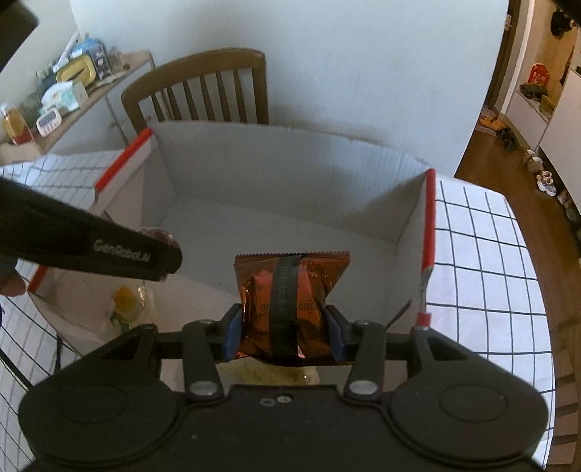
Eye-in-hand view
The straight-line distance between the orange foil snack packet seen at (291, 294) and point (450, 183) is 12.4 inches.
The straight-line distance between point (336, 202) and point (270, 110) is 35.0 inches.
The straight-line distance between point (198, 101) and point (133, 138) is 10.7 inches.
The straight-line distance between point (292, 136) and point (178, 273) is 7.0 inches.
